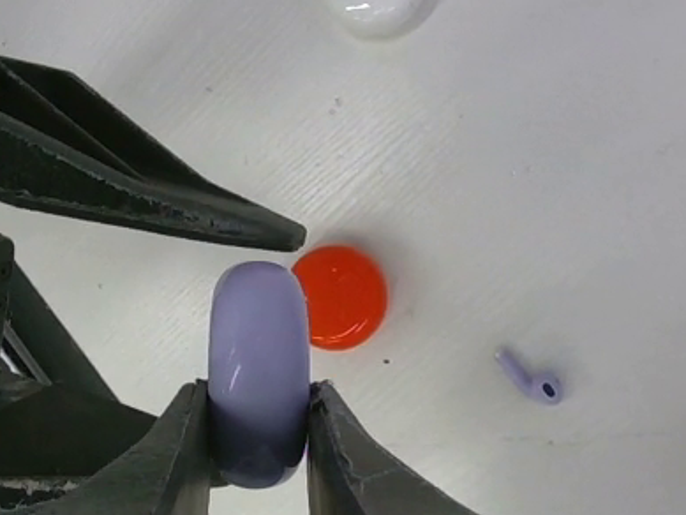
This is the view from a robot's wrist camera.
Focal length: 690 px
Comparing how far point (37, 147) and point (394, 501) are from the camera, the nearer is point (394, 501).
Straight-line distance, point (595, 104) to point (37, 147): 25 cm.
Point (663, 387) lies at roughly 30 cm from the camera.
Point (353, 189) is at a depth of 33 cm.
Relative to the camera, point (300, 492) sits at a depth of 34 cm.
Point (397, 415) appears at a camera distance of 33 cm.
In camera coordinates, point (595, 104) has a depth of 31 cm.
